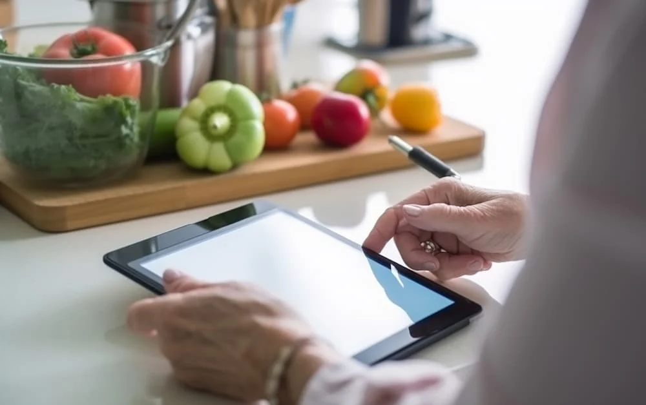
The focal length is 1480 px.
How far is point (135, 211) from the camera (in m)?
1.19
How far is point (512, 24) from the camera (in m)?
1.83
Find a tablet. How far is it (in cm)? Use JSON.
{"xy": [307, 278], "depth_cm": 106.1}
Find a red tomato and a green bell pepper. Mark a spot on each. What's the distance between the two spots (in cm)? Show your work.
Red tomato: at (95, 75), depth ≈ 116.1 cm
Green bell pepper: at (221, 128), depth ≈ 123.1 cm
Gap in the image plane ≈ 10.2 cm
Depth gap = 123.1 - 116.1 = 7.0 cm
Distance = sqrt(gap in the image plane^2 + depth gap^2) = sqrt(10.2^2 + 7.0^2) = 12.4 cm
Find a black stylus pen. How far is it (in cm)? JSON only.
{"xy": [423, 158], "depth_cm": 119.5}
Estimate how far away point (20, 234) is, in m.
1.16
